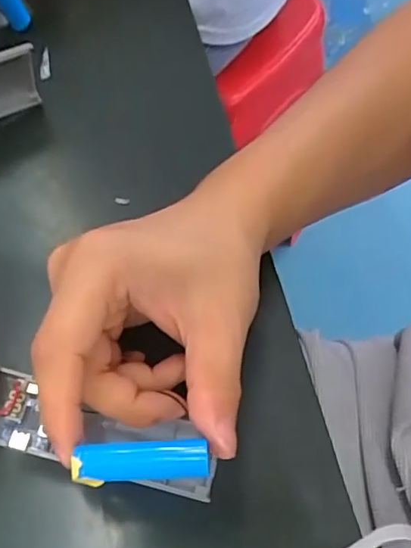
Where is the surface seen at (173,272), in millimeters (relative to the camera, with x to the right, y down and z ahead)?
(-13, 3, 215)

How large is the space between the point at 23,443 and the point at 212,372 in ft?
0.29

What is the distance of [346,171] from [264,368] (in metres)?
0.12

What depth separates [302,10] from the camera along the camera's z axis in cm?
86.1

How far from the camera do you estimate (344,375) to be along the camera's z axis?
43.8 cm

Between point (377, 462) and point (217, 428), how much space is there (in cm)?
25.3

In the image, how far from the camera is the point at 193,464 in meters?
0.18

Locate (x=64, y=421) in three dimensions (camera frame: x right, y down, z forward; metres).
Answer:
(-0.051, 0.054, 0.178)

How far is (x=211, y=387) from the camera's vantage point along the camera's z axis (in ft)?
0.63

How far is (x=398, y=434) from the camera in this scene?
36.0 centimetres

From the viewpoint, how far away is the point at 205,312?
0.713ft

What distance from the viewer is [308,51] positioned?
0.90 meters

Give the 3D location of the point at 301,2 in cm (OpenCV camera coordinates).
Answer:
(12.3, -33.9, 85.2)

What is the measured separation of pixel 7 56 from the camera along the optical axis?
0.32 meters

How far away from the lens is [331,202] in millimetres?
336
